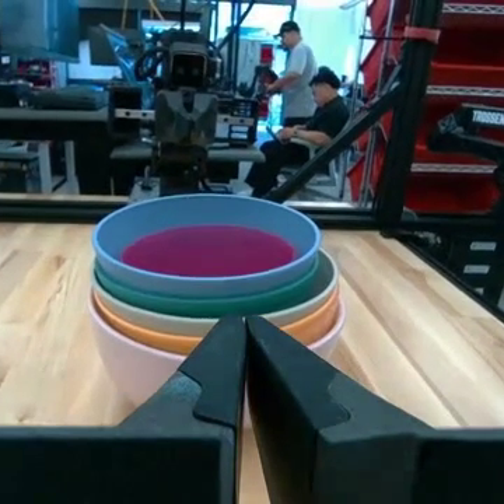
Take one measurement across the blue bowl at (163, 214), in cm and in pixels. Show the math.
Actual span ≈ 14.5 cm
Edge pixels: (94, 246), (318, 246)
Apparent span = 318 - 94 = 224 px
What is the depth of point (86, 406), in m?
0.34
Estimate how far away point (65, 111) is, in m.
1.02
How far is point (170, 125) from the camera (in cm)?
53.5
